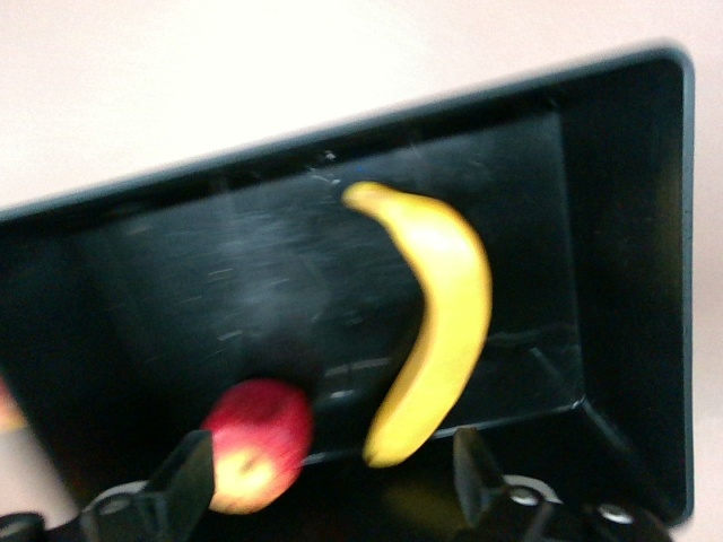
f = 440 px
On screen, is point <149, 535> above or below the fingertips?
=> below
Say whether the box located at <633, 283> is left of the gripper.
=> no
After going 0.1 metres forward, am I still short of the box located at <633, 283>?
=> no
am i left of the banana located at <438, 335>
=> yes
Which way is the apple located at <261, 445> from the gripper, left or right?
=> left
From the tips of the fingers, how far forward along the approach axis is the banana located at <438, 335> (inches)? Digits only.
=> 3.9
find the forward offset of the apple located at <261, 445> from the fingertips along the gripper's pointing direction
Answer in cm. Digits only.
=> 8.8
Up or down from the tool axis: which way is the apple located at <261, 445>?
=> down
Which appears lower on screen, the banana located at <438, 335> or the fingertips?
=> the fingertips
